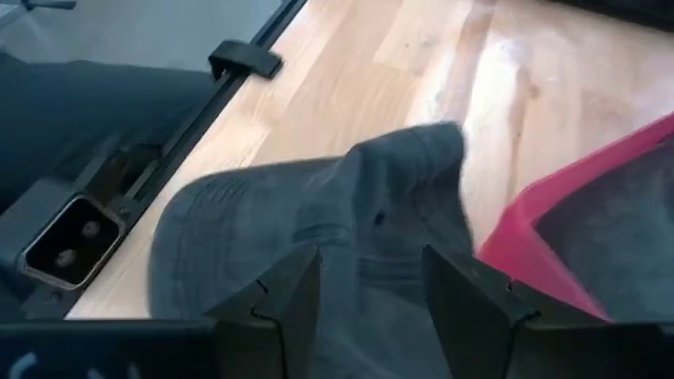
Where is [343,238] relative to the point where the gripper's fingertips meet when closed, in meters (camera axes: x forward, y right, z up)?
(0.046, -0.009, -0.002)

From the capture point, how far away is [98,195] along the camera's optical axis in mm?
185

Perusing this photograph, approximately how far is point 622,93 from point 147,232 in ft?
1.31

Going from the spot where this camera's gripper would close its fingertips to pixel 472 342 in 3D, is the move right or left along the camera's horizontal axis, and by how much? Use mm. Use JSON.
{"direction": "right", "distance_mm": 18}

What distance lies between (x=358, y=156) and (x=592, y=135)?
0.732 feet

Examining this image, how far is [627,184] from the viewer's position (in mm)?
210

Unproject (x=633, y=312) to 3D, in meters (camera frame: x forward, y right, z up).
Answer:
(0.166, 0.144, -0.058)

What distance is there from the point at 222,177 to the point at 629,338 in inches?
7.55

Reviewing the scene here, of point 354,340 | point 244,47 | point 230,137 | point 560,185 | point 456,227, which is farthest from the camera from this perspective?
point 244,47

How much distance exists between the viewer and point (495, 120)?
276 mm

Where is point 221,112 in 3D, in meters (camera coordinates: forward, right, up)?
(0.258, -0.090, 0.061)

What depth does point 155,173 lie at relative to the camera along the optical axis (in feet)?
0.75

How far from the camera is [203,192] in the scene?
0.19 meters

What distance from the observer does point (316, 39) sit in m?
0.31

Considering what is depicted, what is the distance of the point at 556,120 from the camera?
0.28 m

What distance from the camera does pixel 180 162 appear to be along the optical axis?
9.24 inches

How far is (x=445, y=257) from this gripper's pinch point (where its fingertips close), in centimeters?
2.6

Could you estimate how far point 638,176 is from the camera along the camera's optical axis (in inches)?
8.25

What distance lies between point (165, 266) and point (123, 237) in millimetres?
62

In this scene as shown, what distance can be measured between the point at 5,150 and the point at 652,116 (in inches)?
19.88

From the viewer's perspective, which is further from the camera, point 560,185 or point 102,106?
point 102,106

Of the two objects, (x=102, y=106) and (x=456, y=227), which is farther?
(x=102, y=106)

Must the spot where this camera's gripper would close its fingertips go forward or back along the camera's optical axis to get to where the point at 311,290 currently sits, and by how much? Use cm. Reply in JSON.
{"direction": "back", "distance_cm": 2.4}

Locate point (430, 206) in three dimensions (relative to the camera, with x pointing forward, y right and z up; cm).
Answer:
(22.2, 5.8, -0.9)

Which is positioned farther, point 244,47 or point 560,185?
point 244,47

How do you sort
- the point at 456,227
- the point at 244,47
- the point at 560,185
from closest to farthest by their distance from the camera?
the point at 560,185 → the point at 456,227 → the point at 244,47

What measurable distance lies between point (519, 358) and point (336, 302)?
96mm
